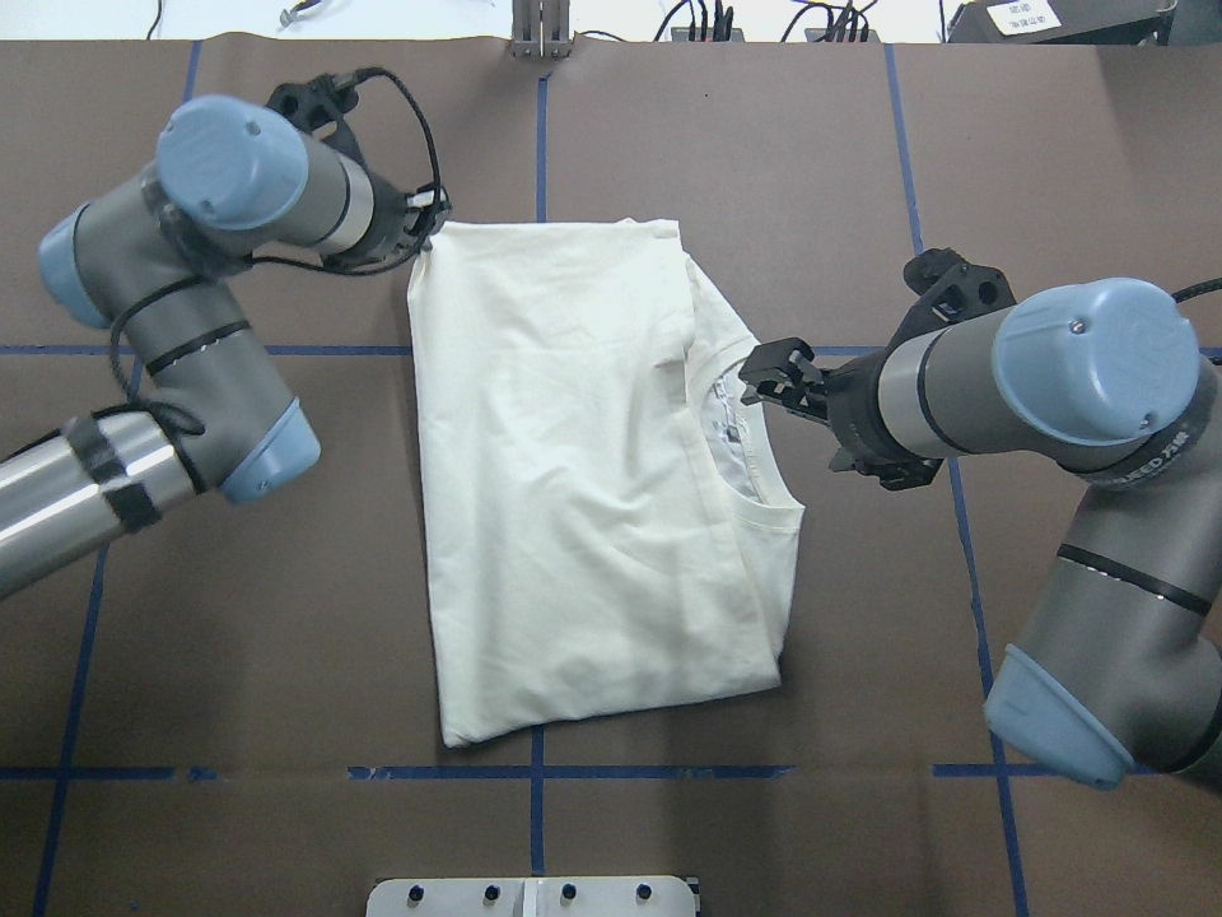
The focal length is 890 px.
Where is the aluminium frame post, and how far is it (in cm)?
(540, 28), 98.7 cm
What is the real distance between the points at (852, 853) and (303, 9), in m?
1.195
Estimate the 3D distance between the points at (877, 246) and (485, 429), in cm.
46.3
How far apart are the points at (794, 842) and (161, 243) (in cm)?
66.1
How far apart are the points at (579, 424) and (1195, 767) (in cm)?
54.7
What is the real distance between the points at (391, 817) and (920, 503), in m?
0.559
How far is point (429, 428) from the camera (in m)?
0.832
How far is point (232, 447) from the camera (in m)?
0.587
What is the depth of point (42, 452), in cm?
54.9
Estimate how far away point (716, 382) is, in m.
0.882
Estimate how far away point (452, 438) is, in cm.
83.5
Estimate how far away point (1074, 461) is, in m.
0.446
